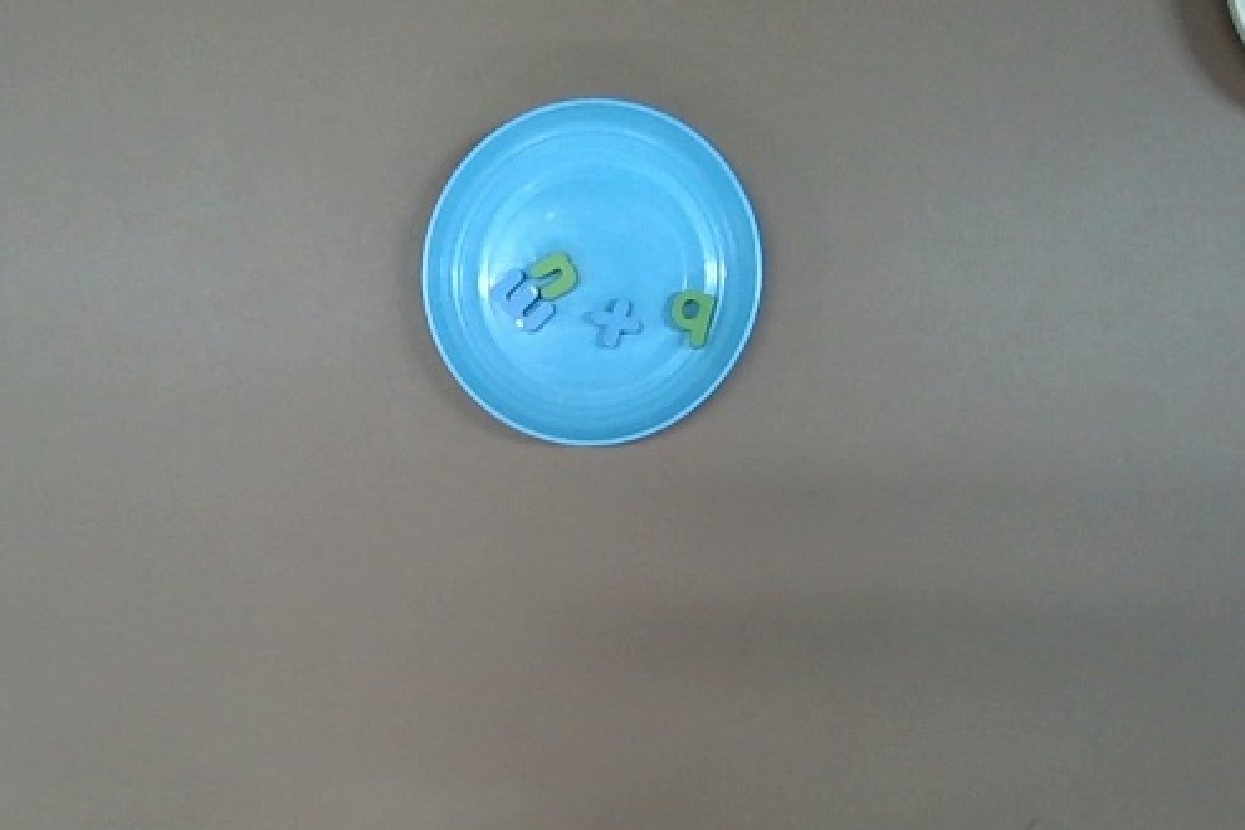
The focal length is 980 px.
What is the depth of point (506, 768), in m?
0.651
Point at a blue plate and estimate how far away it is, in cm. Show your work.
Position in the image: (592, 265)
Edges: (592, 99), (592, 443)
Size in the image = 443 - 99 = 344 px
Actual size ≈ 19.8 cm
Depth = focal length * actual size / size in the image = 980 * 19.8 / 344 = 56.4 cm
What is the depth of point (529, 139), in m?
0.568
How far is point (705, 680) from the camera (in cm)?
63.7
